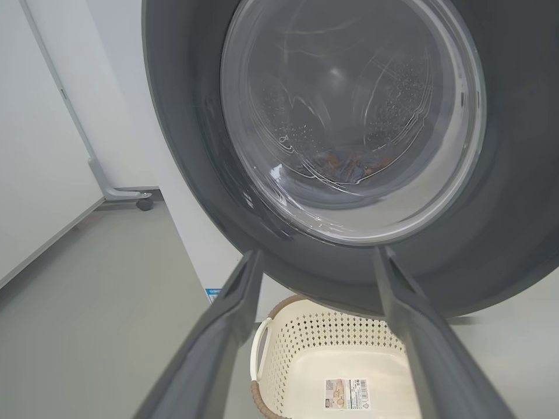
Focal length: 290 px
camera depth of the spot at pixel (81, 114) (inches) = 46.2
range to the spot at pixel (32, 281) (inches) = 37.1
the spot at pixel (277, 258) depth (inches) = 18.2
